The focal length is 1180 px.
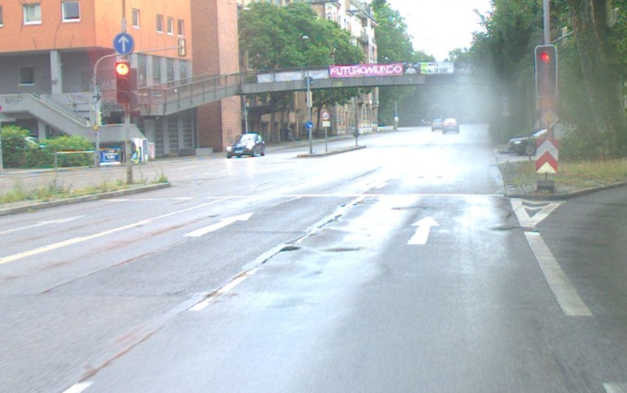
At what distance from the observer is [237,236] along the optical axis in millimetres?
17589

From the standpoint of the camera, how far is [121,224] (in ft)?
67.8

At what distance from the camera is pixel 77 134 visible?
71994mm

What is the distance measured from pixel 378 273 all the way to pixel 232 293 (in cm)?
192

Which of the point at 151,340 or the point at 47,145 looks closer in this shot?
the point at 151,340

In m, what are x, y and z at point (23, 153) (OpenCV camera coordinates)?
(-16.60, -2.42, 70.24)

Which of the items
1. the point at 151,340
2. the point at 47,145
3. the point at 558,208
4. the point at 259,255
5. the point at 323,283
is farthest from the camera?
the point at 47,145

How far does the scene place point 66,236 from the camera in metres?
18.4

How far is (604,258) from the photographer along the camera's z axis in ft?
47.0

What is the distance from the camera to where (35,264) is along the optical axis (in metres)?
14.3

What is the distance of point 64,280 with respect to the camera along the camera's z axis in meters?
12.6

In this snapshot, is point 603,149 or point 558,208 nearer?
point 558,208

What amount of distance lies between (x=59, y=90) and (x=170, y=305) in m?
73.1

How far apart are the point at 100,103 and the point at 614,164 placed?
51534mm

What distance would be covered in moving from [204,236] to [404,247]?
3368 millimetres

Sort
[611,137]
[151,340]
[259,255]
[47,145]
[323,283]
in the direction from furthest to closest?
1. [47,145]
2. [611,137]
3. [259,255]
4. [323,283]
5. [151,340]

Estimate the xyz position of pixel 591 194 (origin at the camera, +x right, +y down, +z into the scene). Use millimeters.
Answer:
(6424, -41, 26997)

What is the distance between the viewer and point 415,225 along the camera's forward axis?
750 inches

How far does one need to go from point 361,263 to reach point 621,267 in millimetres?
2997

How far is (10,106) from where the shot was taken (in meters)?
79.5

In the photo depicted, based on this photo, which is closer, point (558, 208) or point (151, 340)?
point (151, 340)

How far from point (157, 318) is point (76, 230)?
9493 millimetres

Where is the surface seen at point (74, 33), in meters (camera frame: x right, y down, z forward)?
(-15.93, -10.45, 80.97)
